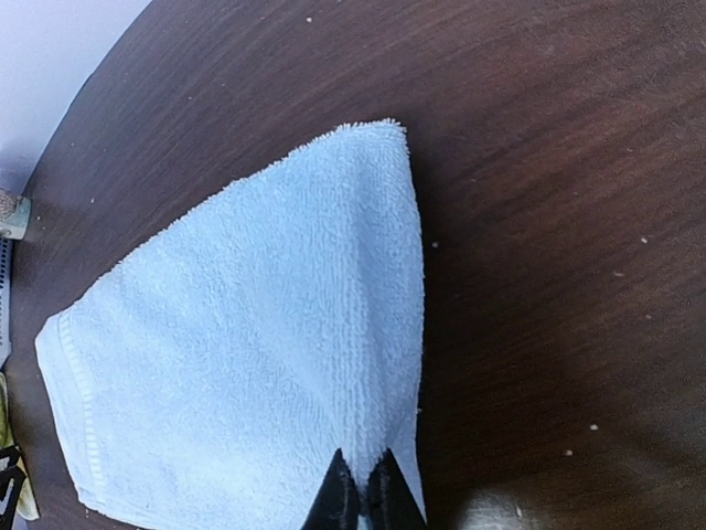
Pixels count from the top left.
From this vantage point, how far off is the point at (173, 96) in metres? Digits only.
Answer: 0.250
From this vantage point, how far off is the point at (606, 309) in metres? Digits only.
Answer: 0.102
From this vantage point, how far off is the point at (180, 195) in metres? Digits only.
Answer: 0.216
From this vantage point, how far off is the point at (100, 339) in metres? Digits only.
Answer: 0.233
